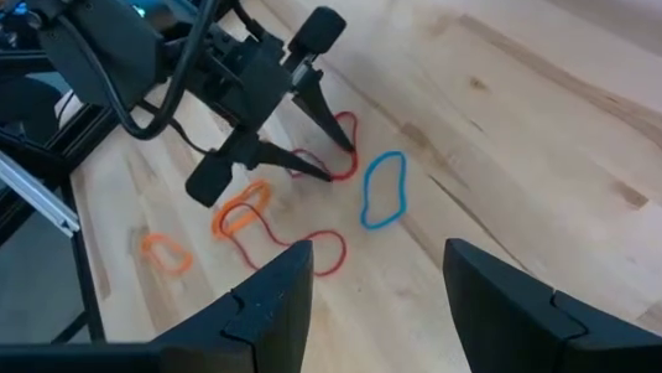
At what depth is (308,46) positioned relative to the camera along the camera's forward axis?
31.9 cm

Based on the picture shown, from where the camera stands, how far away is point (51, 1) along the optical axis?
0.22 m

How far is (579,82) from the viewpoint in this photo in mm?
296

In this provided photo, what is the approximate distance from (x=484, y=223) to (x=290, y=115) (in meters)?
0.23

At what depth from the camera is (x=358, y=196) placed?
0.35m

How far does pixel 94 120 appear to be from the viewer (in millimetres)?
595

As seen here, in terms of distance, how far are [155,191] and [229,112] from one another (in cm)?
24.2

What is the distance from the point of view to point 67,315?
1.583 ft

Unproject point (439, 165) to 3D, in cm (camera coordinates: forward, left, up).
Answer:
(32.6, -8.9, 1.7)

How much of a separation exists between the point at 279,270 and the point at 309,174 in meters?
0.28

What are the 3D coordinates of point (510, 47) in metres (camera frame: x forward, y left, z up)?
(0.335, -0.152, 0.117)

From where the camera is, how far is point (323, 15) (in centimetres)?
31.5

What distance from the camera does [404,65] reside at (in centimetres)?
38.3

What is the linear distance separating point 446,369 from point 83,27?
305 mm

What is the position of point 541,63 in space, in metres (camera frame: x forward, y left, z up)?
(0.316, -0.169, 0.098)

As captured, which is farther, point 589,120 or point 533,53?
point 533,53

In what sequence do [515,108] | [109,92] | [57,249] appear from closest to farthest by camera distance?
[109,92]
[515,108]
[57,249]

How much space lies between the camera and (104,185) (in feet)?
1.80

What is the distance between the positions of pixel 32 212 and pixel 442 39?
0.62 m

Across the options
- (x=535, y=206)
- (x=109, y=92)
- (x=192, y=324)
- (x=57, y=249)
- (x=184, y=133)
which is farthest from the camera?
(x=57, y=249)

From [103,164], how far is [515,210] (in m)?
0.53

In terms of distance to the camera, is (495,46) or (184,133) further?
(184,133)

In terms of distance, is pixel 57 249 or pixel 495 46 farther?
pixel 57 249
